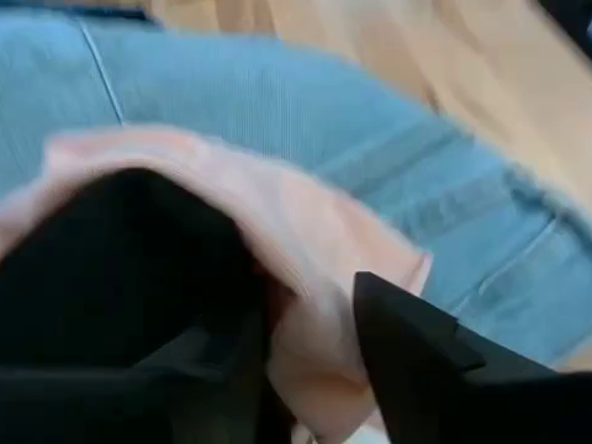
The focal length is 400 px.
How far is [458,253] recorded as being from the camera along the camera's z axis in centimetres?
16.5

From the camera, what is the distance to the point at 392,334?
0.078m

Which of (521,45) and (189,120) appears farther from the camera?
(521,45)

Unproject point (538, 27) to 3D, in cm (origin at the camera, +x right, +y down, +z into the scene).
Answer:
(17.2, -13.8, 29.7)

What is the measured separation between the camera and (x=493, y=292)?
0.530 ft

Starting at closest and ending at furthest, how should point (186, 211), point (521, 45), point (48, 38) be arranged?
point (186, 211) → point (48, 38) → point (521, 45)

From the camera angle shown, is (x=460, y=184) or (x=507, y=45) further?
(x=507, y=45)

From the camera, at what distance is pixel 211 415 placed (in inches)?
2.11

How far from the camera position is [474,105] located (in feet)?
0.857

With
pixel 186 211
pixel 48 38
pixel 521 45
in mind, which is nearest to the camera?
pixel 186 211

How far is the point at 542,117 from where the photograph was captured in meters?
0.253

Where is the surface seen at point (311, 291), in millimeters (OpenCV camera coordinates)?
(3, 15, 87)

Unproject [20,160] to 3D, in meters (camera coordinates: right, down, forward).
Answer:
(-0.092, -0.021, 0.126)

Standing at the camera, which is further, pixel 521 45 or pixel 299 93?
pixel 521 45

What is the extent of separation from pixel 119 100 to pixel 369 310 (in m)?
0.114

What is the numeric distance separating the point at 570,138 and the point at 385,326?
0.225 m

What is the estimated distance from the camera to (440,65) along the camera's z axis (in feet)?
0.926

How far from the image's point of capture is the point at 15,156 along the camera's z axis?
126 mm

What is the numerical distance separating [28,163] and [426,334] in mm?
132

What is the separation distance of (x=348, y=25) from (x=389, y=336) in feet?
0.955

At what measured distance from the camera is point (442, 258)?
0.163m

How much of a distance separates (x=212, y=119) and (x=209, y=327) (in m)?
0.096

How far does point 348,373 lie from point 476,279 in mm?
92
